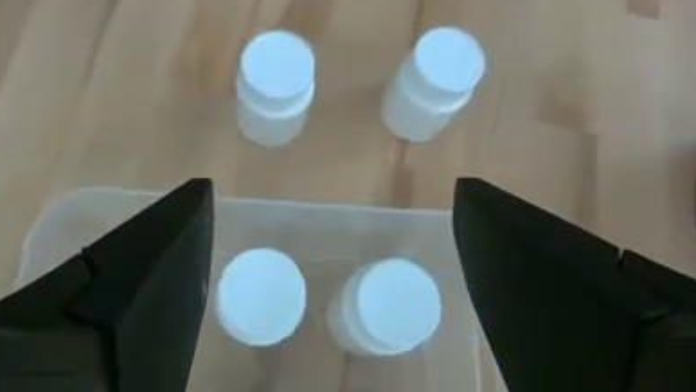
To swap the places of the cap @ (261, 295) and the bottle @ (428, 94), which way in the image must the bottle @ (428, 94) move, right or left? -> left
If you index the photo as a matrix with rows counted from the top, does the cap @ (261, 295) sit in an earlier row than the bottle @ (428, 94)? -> no
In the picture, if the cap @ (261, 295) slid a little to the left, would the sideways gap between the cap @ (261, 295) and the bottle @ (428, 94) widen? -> yes
